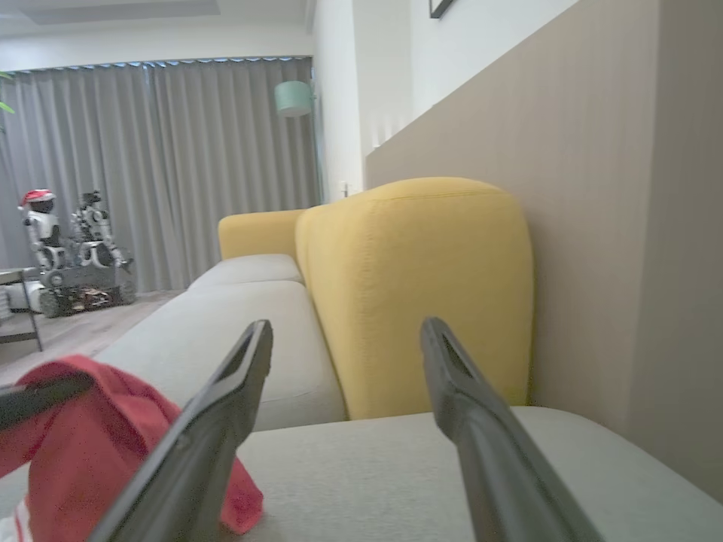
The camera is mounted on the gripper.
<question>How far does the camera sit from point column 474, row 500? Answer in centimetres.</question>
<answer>6.8 cm.</answer>
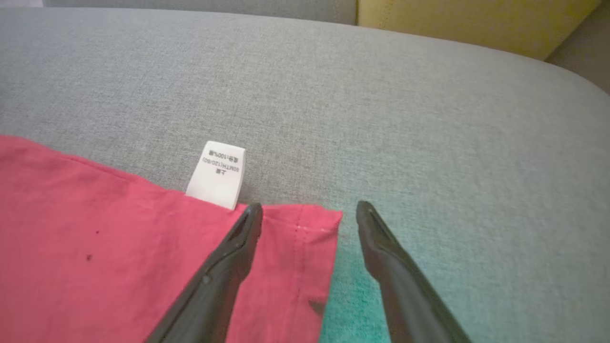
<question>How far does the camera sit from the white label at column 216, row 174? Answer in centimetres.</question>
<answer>12.3 cm.</answer>
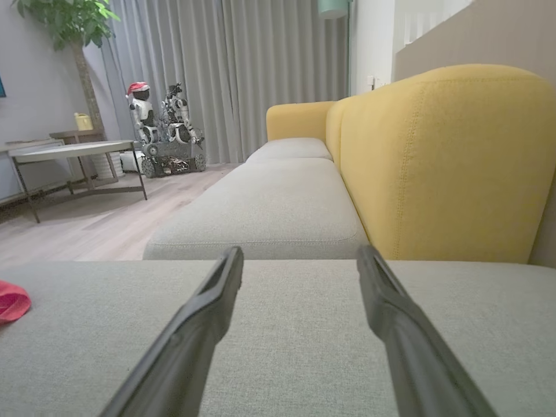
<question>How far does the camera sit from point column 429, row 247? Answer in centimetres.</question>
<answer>55.3 cm.</answer>
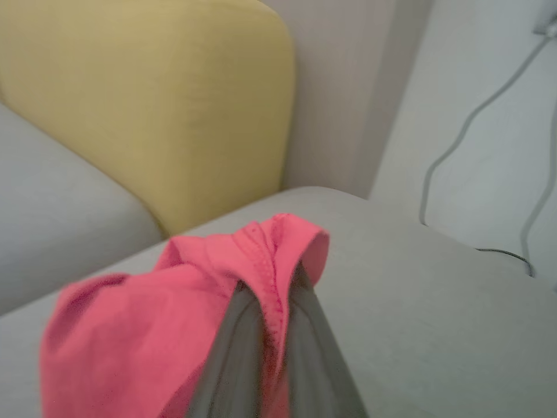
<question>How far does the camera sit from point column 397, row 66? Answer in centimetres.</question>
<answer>61.9 cm.</answer>
